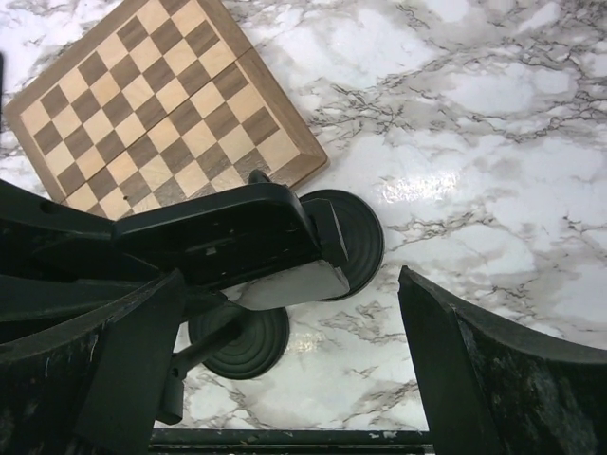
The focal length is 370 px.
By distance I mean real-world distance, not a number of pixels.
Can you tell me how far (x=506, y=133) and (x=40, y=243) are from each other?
15.04 inches

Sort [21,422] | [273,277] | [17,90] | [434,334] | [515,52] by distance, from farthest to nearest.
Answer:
[17,90] → [515,52] → [273,277] → [434,334] → [21,422]

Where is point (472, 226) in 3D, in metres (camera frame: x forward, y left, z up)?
(0.363, -0.163, 0.003)

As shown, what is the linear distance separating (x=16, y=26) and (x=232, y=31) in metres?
0.309

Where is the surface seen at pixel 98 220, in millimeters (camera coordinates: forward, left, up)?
(177, 100, 4)

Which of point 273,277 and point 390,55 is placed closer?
point 273,277

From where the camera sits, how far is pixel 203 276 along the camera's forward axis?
0.559 feet

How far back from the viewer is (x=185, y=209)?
12.3 centimetres

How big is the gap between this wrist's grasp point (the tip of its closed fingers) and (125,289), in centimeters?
7.5

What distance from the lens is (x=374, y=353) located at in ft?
1.249

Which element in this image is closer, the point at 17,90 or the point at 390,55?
the point at 390,55

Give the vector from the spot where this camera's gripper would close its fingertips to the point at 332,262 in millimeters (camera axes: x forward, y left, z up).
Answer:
(25, -18, 4)

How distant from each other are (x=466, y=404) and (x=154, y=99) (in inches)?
16.54

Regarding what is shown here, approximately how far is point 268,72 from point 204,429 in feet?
1.303

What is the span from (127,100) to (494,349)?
0.445m

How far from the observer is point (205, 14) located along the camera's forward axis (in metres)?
0.393

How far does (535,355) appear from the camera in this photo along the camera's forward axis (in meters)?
0.063

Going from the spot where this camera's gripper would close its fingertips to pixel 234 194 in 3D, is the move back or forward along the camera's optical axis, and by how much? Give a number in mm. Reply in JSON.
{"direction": "back", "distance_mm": 27}

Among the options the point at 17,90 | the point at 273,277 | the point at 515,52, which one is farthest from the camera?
the point at 17,90

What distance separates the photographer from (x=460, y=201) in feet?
1.200

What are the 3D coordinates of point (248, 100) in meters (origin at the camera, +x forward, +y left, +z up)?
(0.383, 0.060, 0.133)

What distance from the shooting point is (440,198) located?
1.212 feet

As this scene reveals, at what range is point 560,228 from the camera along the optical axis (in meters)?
0.348

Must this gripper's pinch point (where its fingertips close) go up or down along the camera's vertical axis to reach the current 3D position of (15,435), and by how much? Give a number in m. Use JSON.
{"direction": "down", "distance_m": 0.017}

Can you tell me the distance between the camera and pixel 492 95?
36.1cm

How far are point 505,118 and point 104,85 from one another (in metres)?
0.428
